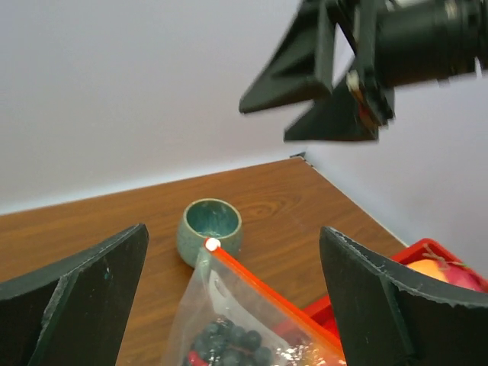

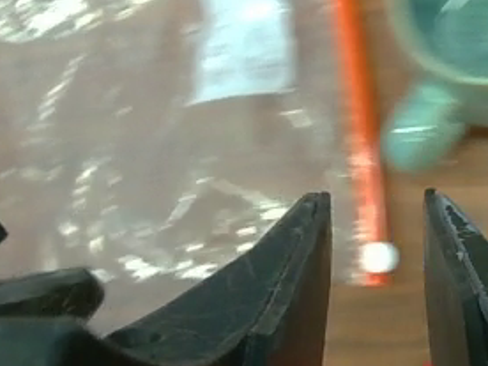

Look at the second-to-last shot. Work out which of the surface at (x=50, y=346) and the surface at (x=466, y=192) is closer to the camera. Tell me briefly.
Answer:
Closer: the surface at (x=50, y=346)
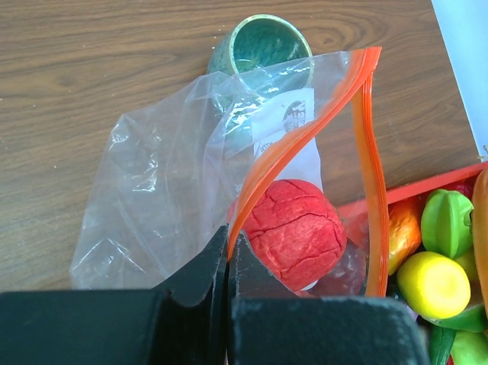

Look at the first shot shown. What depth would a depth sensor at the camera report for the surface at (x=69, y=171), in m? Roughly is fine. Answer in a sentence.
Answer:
I'd estimate 0.53 m.
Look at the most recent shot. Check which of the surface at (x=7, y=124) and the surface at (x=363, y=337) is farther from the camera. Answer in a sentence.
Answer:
My answer is the surface at (x=7, y=124).
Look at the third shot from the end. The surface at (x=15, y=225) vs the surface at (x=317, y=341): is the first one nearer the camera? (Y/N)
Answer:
N
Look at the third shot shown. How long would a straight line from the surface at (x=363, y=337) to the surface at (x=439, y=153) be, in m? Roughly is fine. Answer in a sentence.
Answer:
That's roughly 0.55 m.
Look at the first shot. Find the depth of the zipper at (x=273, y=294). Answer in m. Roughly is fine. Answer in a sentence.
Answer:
The depth is 0.30 m.
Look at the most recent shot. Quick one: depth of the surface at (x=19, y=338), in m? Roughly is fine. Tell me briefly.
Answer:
About 0.03 m.
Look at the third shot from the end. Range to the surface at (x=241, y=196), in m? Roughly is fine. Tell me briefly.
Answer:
About 0.66 m.
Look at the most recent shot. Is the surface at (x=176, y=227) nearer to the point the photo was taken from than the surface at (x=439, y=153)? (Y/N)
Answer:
Y
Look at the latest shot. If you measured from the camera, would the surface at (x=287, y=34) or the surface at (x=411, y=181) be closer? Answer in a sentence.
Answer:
That would be the surface at (x=287, y=34).
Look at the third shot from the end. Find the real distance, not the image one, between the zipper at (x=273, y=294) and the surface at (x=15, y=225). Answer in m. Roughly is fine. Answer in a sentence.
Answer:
It's about 0.45 m.
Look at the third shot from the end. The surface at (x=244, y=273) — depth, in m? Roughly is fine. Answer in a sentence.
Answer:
The depth is 0.32 m.
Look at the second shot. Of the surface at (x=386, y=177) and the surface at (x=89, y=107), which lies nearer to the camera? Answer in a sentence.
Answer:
That would be the surface at (x=386, y=177).
